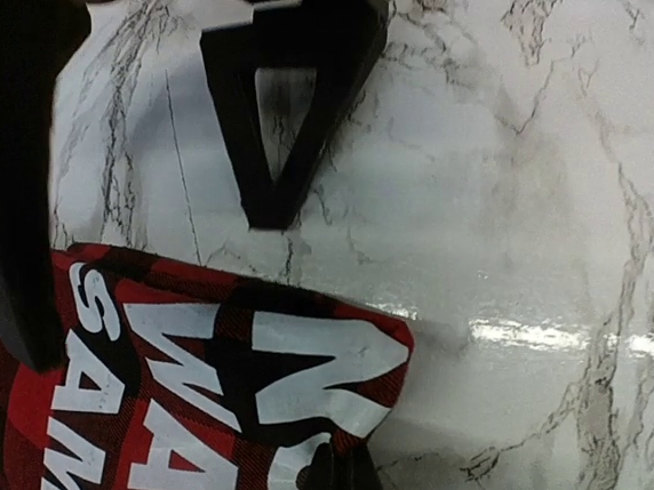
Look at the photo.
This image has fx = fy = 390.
closest between point (507,386) and point (189,206): point (507,386)
camera depth of point (529,457) (inches): 4
lens-to-point (382,455) distance (inches): 4
point (568,141)/point (193,71) closer to camera: point (568,141)
